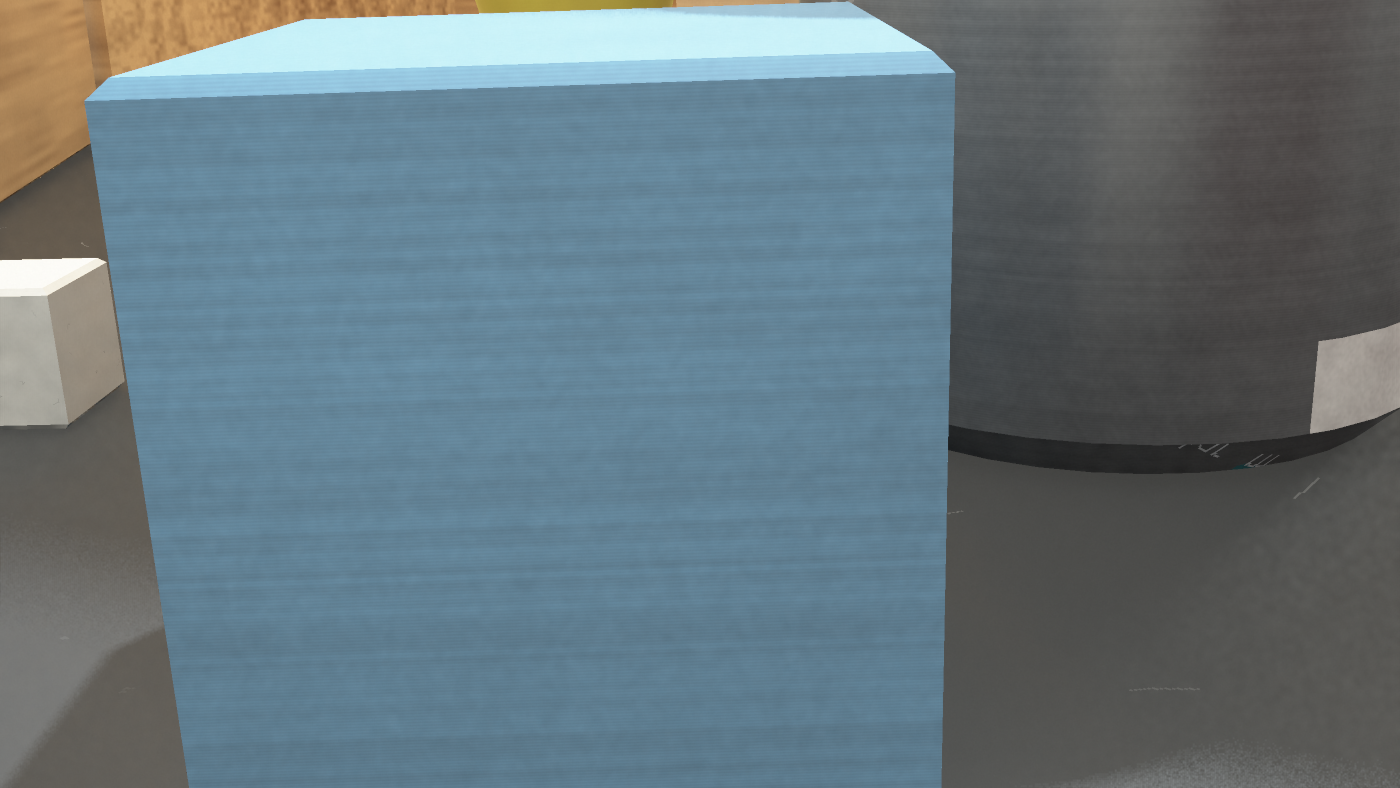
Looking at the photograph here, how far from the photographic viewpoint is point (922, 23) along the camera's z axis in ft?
0.594

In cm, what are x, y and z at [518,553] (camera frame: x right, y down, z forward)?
(-1.4, 1.2, 11.5)

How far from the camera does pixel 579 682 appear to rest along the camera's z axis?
118 mm

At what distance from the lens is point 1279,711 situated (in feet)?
0.443

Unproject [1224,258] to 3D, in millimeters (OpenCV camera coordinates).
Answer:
(61, -16, 176)

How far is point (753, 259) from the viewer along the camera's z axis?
0.354 feet

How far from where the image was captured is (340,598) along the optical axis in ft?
0.379

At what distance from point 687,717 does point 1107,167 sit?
3.52 inches

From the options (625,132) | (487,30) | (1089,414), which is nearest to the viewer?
(625,132)

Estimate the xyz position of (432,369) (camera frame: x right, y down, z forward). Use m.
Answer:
(-0.019, -0.002, 0.110)

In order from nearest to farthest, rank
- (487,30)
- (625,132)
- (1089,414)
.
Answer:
(625,132) < (487,30) < (1089,414)

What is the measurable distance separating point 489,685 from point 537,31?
0.056 metres

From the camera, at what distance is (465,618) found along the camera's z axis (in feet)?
0.381

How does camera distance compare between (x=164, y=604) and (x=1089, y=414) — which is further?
(x=1089, y=414)

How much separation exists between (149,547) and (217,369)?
0.077 m

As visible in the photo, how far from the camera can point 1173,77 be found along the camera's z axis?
170 mm

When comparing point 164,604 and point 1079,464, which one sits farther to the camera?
point 1079,464

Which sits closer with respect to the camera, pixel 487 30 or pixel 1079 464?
pixel 487 30

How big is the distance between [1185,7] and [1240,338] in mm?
39

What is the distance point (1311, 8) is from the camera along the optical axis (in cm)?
16.9

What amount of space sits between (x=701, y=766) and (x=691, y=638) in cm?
1.1

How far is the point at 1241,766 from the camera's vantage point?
4.99 inches

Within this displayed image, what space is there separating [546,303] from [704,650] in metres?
0.030
